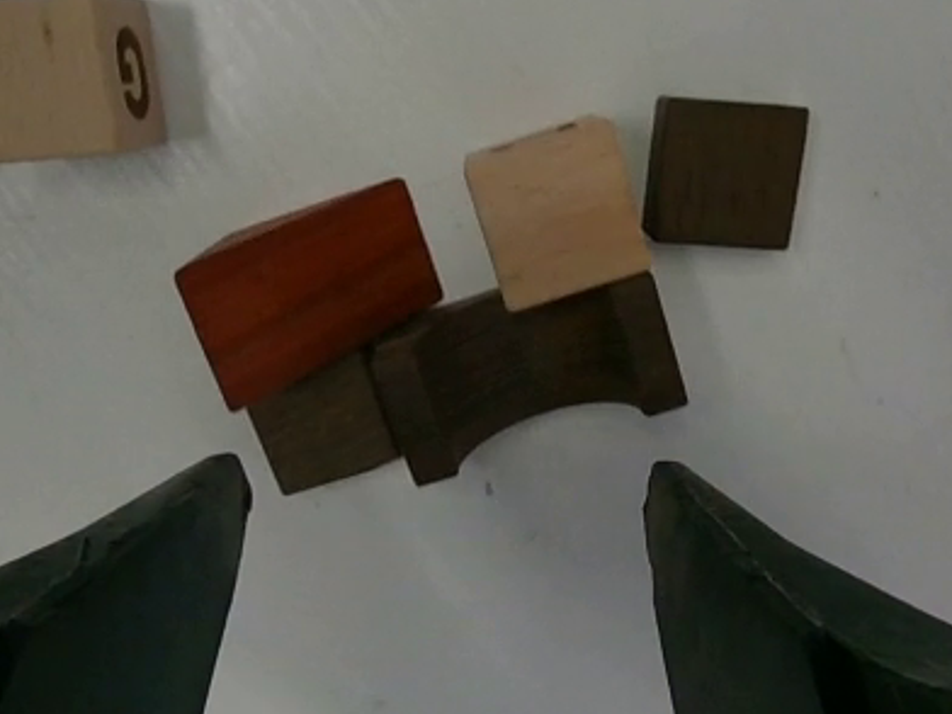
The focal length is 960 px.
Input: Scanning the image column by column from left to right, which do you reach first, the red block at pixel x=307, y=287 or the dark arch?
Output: The red block
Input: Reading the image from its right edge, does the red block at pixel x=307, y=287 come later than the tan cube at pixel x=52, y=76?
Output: No
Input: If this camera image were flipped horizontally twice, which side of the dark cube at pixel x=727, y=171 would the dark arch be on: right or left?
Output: Left
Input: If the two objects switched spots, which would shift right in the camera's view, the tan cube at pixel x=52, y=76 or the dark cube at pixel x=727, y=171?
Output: The tan cube
